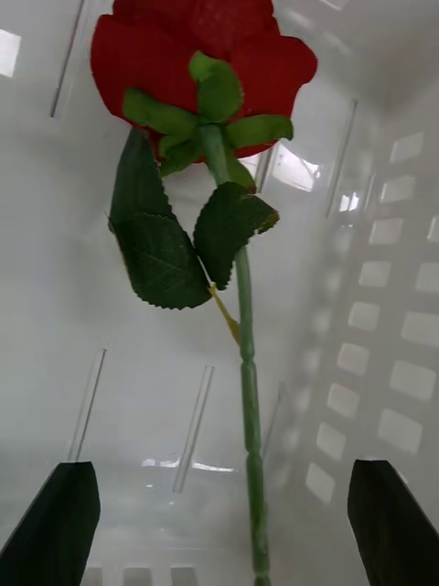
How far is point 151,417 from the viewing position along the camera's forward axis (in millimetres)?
203

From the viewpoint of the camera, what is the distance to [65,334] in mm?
186

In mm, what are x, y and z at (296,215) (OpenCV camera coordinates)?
(50, -48, 218)

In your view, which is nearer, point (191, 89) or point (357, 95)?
point (191, 89)

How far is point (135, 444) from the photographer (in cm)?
20.2

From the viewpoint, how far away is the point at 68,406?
18.9cm

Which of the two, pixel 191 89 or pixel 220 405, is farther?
pixel 220 405

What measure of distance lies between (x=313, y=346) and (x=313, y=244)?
2.54 inches

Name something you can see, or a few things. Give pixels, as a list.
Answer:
- white slotted tray (385, 366)

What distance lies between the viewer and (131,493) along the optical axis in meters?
0.203

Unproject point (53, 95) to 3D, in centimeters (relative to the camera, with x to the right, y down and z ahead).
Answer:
(-7.9, -9.7, 17.4)

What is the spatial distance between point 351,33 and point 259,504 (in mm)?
283

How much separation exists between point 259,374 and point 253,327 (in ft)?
0.097

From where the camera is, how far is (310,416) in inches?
8.98

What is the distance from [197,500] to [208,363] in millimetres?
85

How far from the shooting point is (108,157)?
18.4cm

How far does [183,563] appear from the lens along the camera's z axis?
20.8cm
